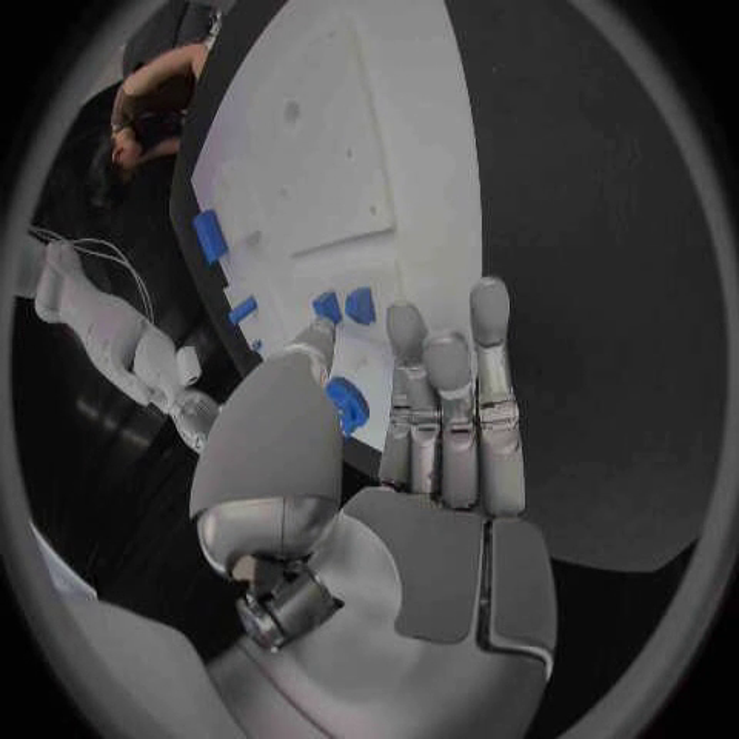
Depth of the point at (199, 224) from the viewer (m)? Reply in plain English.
0.199 m.
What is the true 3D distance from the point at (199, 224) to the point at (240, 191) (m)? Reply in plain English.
Straight line: 0.114 m.
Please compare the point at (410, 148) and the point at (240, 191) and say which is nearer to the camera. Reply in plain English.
The closer one is the point at (410, 148).
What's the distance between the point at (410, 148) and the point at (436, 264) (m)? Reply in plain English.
Looks like 0.055 m.
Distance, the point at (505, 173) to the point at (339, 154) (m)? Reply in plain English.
Just about 0.092 m.
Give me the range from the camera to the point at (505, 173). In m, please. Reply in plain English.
Approximately 0.071 m.
